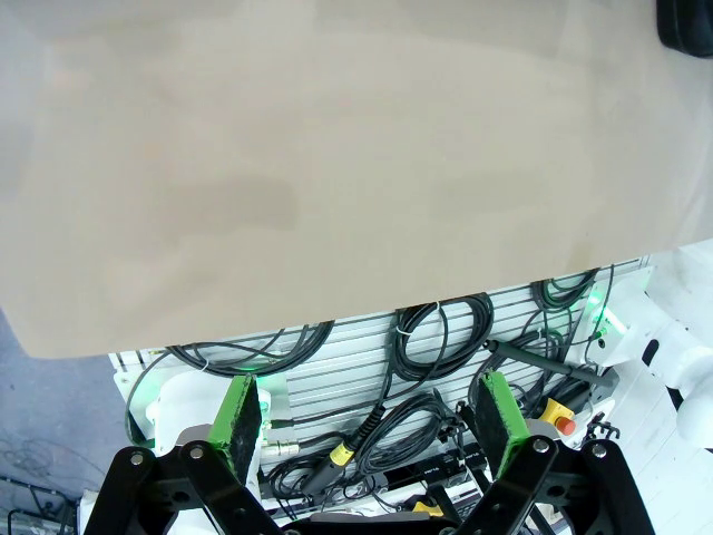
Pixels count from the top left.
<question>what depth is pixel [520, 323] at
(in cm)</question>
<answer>68.0 cm.</answer>
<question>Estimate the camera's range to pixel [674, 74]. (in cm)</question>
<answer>33.7 cm.</answer>
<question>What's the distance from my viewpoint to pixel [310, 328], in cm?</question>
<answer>53.5 cm.</answer>
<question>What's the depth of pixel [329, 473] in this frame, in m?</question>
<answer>0.665 m.</answer>
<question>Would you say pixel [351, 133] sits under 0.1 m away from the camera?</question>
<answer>No.</answer>
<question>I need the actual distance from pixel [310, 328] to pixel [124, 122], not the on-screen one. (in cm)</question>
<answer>36.9 cm.</answer>
